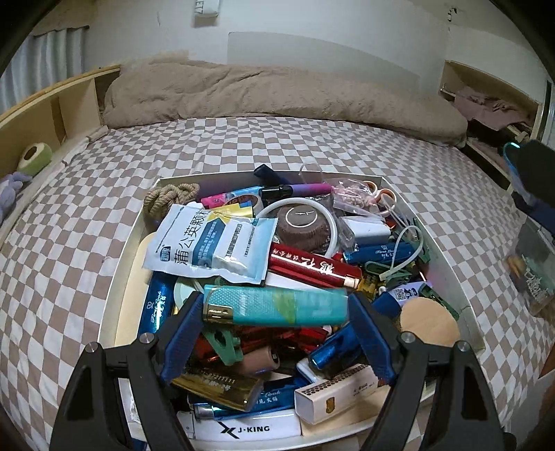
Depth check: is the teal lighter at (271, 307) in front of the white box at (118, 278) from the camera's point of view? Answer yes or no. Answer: Yes
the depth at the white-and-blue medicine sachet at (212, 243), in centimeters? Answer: 14.4
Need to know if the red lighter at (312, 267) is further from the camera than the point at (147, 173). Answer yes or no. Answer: No
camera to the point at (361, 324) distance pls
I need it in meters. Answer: 0.092
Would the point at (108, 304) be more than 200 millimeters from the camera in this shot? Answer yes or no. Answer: No
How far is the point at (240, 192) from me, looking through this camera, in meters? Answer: 0.238
